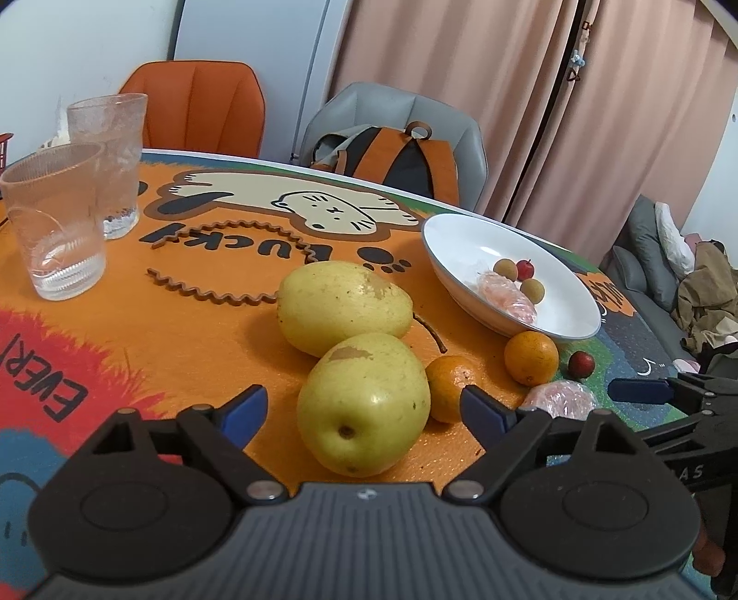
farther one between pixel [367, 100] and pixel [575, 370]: pixel [367, 100]
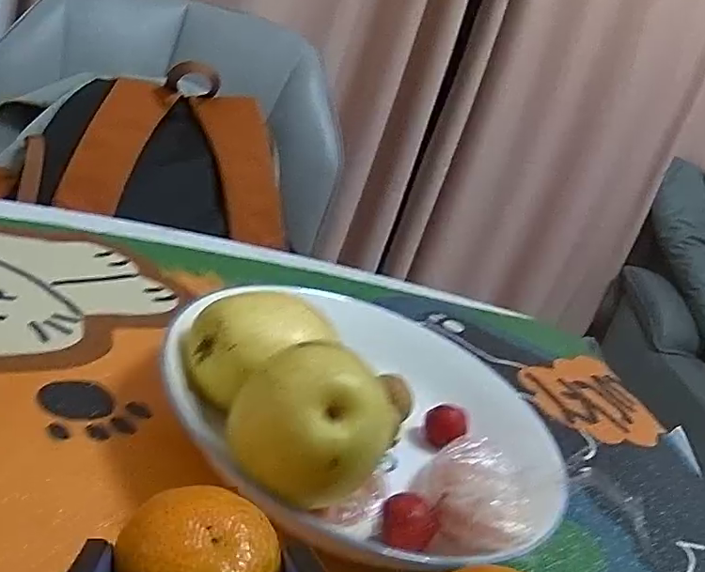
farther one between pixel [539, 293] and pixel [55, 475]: pixel [539, 293]
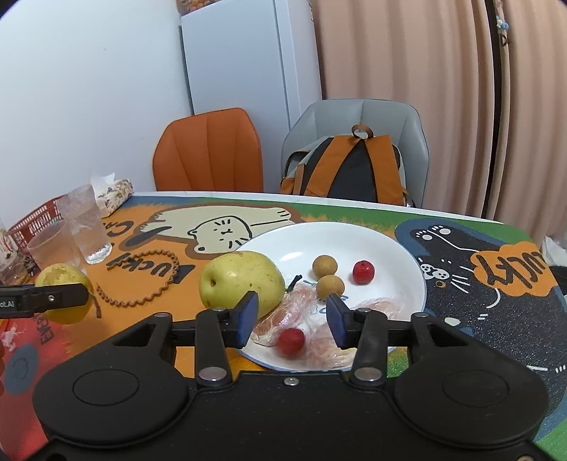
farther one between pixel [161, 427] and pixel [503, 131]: pixel [503, 131]
